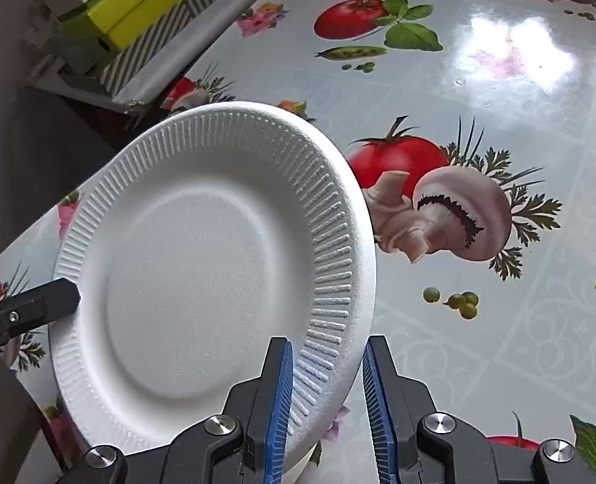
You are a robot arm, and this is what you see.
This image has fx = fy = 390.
The distance between the lens and the spot at pixel (513, 114) is 193 mm.
The spot at pixel (503, 337) is at a depth of 146 mm.
The distance between the lens and the spot at pixel (254, 289) is 151 mm.
For the spot at pixel (126, 340) versus the spot at pixel (256, 341), closer to the camera is the spot at pixel (256, 341).
